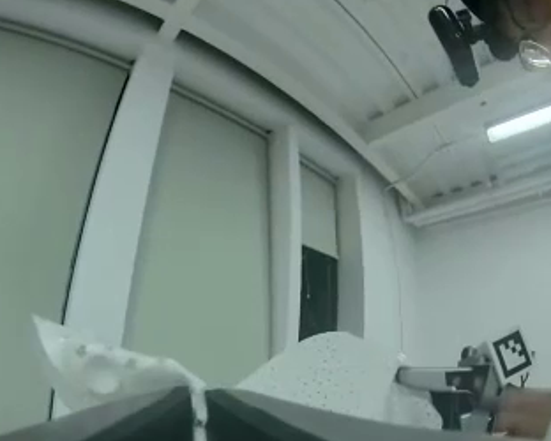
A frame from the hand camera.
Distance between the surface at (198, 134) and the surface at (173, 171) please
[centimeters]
32.9

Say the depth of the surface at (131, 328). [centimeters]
90.7

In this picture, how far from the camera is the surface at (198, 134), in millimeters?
1498

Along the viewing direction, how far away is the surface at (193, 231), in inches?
50.2

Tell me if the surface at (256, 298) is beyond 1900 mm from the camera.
no

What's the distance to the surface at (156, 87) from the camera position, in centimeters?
119.9

